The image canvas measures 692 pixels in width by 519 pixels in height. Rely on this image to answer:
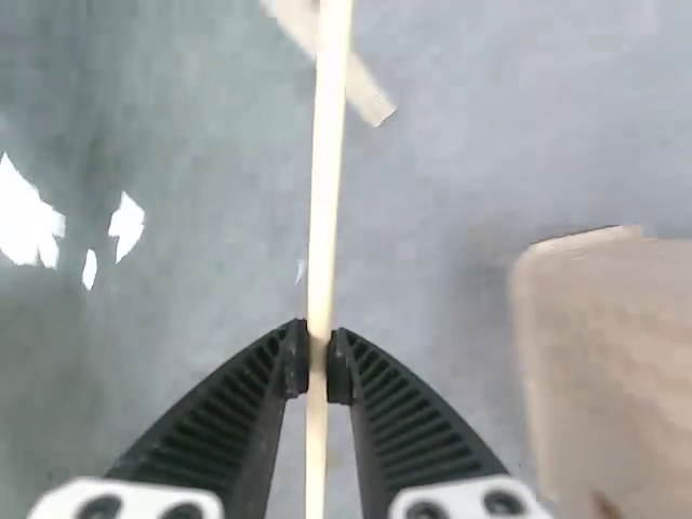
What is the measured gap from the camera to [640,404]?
0.535 ft

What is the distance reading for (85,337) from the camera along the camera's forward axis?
237 mm

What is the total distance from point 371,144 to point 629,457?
6.68 inches

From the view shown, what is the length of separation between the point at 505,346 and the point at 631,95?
0.144 metres

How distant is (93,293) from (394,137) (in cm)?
16.4

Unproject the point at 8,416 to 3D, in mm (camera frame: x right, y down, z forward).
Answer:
(-172, 77, 238)

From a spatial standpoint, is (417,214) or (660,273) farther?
(417,214)

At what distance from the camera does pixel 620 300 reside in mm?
167

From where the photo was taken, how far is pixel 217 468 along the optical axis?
8.4 cm

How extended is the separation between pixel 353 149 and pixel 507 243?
9.3cm

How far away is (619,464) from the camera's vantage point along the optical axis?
0.184 meters

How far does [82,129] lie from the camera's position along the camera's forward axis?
8.82 inches

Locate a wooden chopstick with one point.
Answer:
[327, 162]

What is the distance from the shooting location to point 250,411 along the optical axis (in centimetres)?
9.8

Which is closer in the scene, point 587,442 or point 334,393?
point 334,393

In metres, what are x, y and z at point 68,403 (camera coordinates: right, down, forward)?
(-0.142, 0.071, 0.241)

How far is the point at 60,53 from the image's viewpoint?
21.8 centimetres

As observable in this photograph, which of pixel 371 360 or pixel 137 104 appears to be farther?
pixel 137 104
